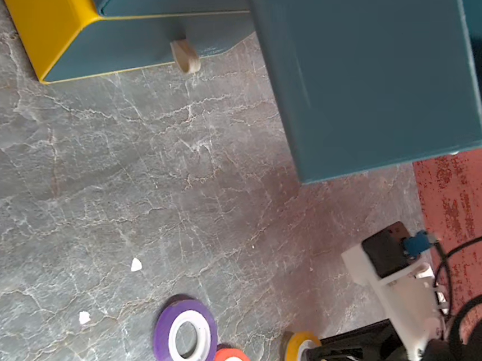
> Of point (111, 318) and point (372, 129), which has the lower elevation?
Point (111, 318).
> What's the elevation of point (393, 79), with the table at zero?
192 mm.
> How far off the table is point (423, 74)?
199 mm.
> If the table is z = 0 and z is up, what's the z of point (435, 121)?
199 mm.
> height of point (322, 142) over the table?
165 mm.
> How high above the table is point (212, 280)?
0 mm.
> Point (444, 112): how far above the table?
202 mm.
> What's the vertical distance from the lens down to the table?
228 mm.
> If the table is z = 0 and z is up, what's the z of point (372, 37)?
190 mm.
